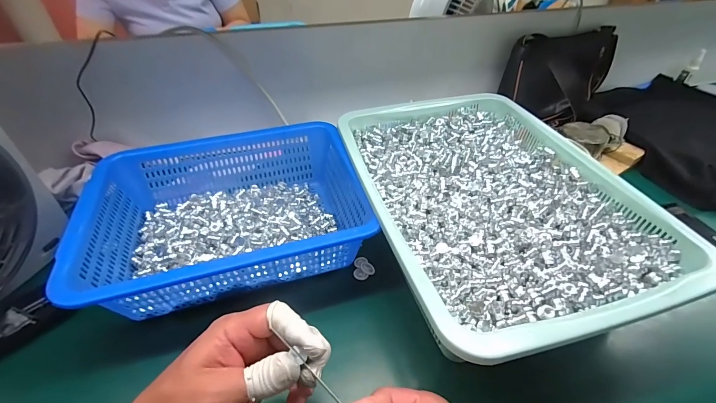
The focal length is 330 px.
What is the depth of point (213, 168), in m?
0.409
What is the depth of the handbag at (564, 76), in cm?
69.8
